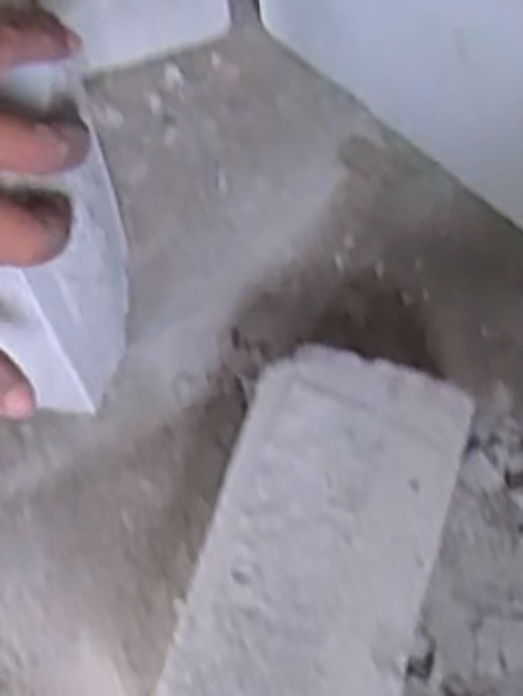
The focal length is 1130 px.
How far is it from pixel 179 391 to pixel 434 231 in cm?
16.3

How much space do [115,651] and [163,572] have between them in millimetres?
43

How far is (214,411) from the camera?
0.594m

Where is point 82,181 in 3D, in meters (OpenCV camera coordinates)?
(-0.075, -0.070, 0.477)

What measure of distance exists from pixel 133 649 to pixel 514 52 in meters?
0.339

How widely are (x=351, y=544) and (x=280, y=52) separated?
0.292m

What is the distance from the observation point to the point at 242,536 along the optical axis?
1.668ft

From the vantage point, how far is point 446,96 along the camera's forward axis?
1.805 feet

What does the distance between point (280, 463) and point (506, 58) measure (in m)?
0.209

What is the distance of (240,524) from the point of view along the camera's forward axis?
1.674ft

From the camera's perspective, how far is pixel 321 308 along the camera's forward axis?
0.610 meters

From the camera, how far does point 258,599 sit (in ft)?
1.644

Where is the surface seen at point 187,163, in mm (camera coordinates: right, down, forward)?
(-42, -104, 635)

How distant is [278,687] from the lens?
0.493 metres

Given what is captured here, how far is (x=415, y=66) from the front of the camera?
1.791 ft

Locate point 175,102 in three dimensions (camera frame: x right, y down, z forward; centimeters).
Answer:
(-4.9, -14.1, 64.2)

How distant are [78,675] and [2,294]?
0.698 feet

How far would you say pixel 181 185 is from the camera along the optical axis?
0.631 metres
